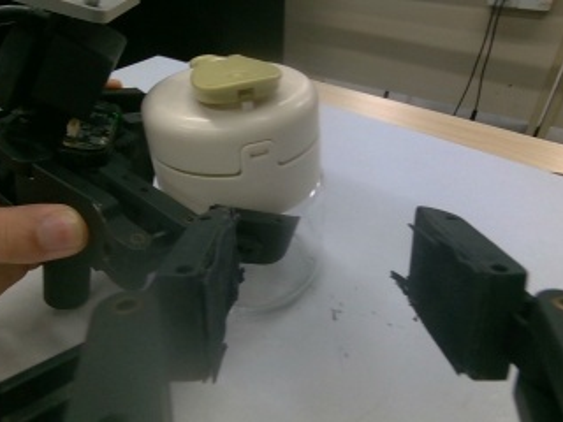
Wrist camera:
Measured from the camera, pixel 493,167 is 316 mm away.
Ranking pixel 81,324 and the cream lid located at 233,132 by depth, the farther comes out as pixel 81,324.
From where the picture was taken, pixel 509,81 is about 1248 mm away.
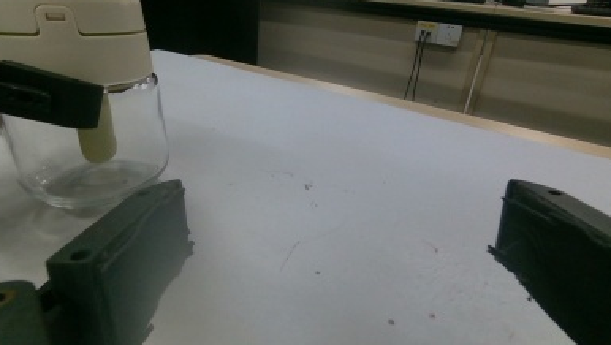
Measured from the camera, the wall socket located at 439,34 is 1325 mm away.
Ranking the jar located at 78,149 and pixel 3,79 by depth, the farther comes out as the jar located at 78,149.
From where the picture was taken, pixel 546,121 is about 1293 mm away.
